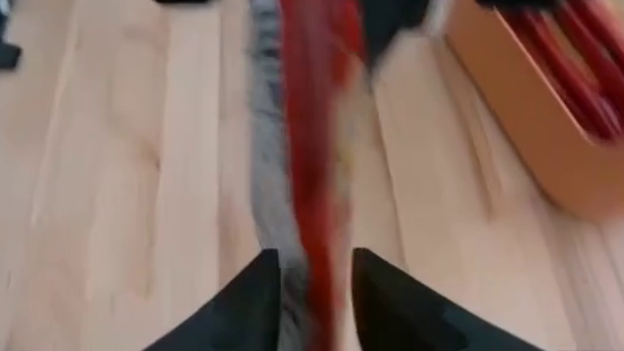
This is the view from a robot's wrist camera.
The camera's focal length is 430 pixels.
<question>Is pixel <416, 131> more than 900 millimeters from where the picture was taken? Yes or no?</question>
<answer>No.</answer>
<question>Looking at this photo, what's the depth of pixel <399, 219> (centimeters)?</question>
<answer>34.0 centimeters or so.</answer>
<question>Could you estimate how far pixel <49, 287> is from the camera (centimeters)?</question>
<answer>I'd estimate 28.0 centimeters.</answer>
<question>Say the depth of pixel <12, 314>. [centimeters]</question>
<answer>Pixel <12, 314> sits about 26.9 centimeters away.</answer>
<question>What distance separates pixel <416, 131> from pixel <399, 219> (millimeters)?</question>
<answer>Close to 86 millimeters.</answer>
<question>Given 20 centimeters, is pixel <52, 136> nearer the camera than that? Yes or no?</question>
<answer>No.</answer>
